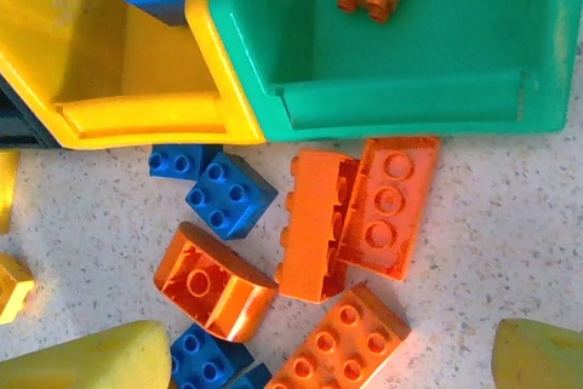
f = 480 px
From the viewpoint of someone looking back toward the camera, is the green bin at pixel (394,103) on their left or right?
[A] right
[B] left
[B] left
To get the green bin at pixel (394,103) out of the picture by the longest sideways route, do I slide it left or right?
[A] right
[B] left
[B] left
